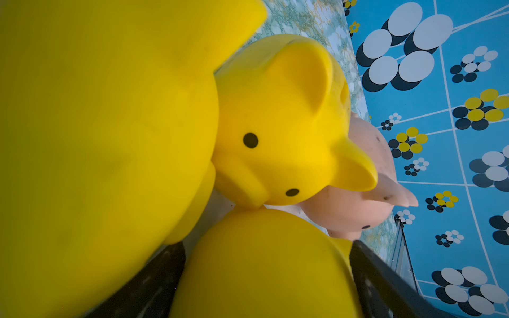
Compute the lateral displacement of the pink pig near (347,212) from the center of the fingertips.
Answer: right 3.0 in
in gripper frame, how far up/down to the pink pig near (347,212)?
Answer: down 1.2 in
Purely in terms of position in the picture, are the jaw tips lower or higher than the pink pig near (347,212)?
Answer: lower
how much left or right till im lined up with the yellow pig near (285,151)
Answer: right 0.4 in
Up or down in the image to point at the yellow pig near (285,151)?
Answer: up
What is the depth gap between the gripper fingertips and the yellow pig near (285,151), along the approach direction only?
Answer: 0.6 in
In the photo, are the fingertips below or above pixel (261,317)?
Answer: above
